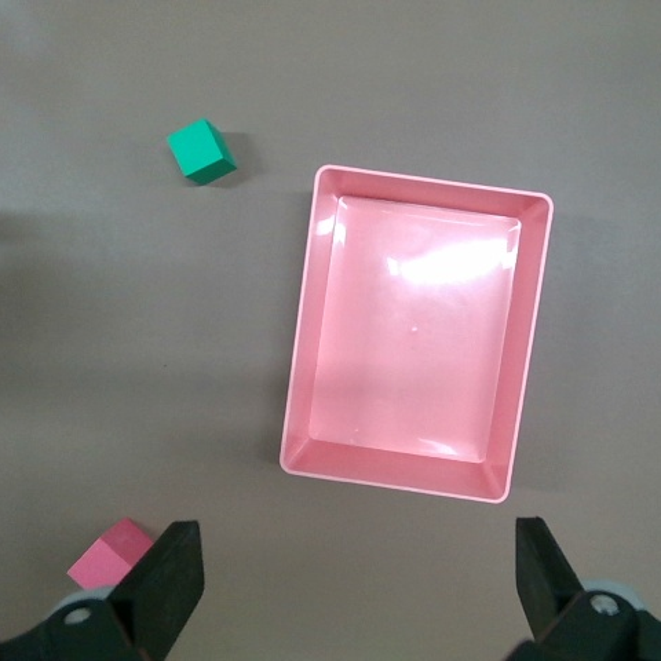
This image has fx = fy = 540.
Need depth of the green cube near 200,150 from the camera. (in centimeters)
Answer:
58.5
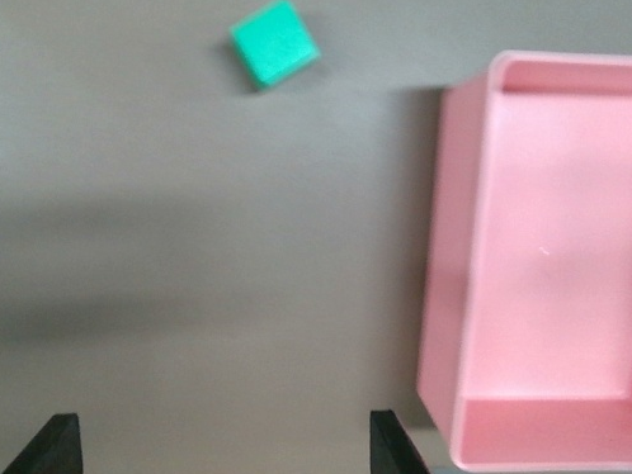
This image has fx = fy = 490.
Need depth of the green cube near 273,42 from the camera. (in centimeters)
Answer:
37.3
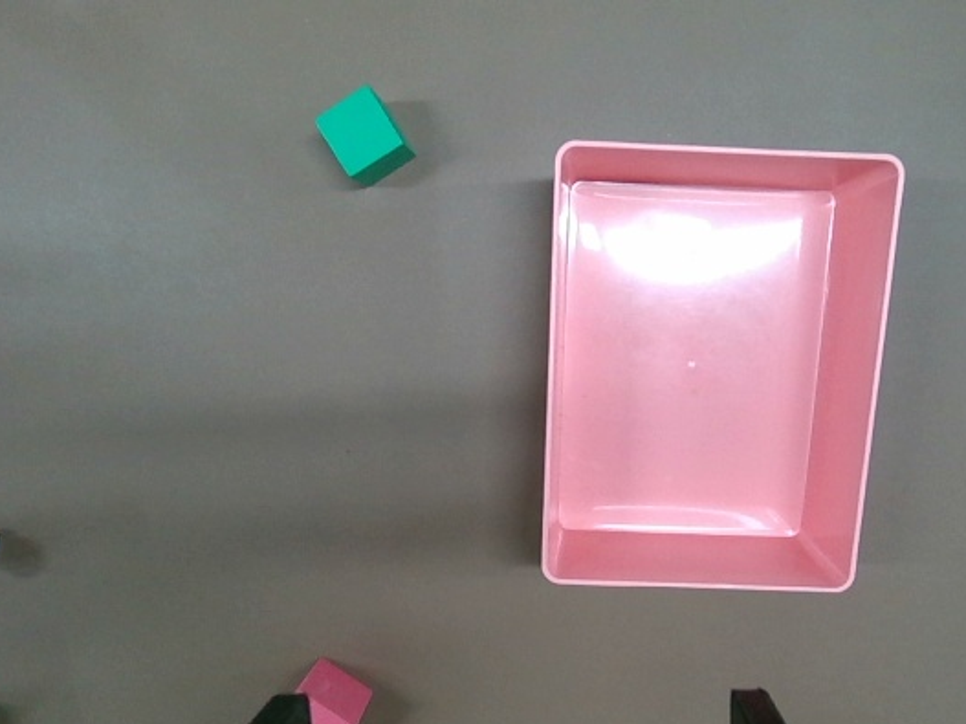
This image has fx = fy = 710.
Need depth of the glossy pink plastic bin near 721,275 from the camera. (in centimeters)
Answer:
58.8
